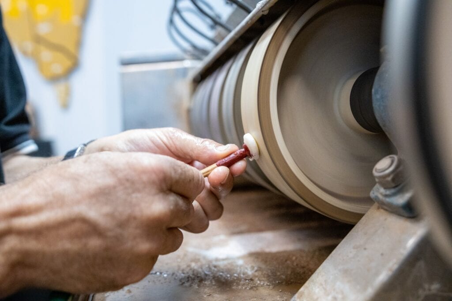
Which is the far one, the spot at pixel column 293, row 131 or the spot at pixel column 336, row 235? The spot at pixel column 336, row 235.
Which is the far one, the hex bolt or the wristwatch? The wristwatch.
Find the distance between the spot at pixel column 299, row 114 and the camera. Give it in cm. 45.8 cm.
What distance separates the spot at pixel column 333, row 77 from the camera? Give it in cm. 46.8 cm.
